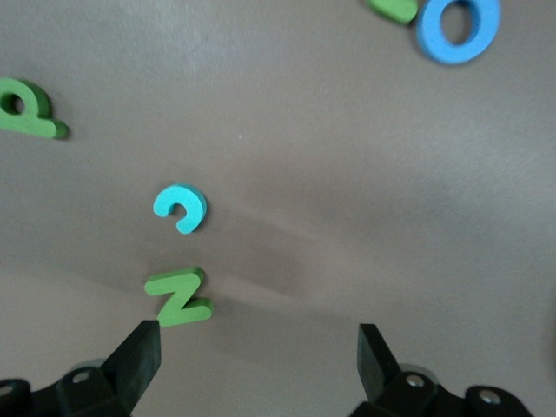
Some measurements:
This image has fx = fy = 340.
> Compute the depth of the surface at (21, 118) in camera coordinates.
Around 16 centimetres.
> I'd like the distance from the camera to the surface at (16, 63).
Around 16 centimetres.
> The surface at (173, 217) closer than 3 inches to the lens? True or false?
False.
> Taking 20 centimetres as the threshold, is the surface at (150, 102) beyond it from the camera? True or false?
False.
